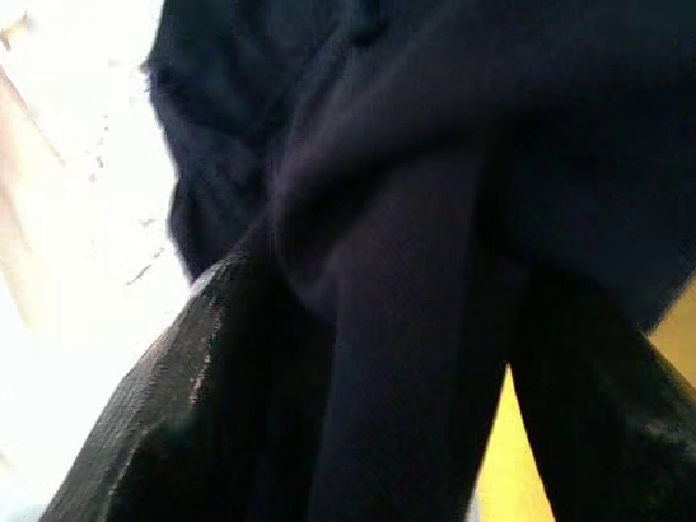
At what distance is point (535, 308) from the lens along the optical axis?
0.263ft

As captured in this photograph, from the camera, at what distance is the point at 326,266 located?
7.2 centimetres

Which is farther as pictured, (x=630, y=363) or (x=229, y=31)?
(x=229, y=31)

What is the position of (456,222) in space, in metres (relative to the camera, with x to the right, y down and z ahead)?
(0.014, -0.005, 0.064)

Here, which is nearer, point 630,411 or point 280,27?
point 630,411

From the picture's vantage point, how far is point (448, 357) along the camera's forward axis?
0.063 meters

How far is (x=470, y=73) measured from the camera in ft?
0.204

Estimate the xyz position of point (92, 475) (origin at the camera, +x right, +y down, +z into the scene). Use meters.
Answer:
(-0.028, 0.023, 0.056)

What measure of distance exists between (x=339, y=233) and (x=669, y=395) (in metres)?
0.046

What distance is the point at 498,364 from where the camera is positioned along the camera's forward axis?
76 mm

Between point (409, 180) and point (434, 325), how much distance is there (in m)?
0.018

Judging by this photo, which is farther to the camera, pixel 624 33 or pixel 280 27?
pixel 280 27

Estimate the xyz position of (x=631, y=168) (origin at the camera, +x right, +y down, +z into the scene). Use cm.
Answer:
(4.1, -1.3, 7.3)

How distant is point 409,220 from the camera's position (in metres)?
0.064

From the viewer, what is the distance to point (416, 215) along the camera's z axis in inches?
2.52

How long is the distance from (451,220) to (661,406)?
3.3 cm

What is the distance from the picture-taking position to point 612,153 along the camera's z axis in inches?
2.81

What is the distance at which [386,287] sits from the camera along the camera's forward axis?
6.3 centimetres

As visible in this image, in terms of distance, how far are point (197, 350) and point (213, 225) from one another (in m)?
0.063

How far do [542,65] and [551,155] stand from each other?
0.54 inches
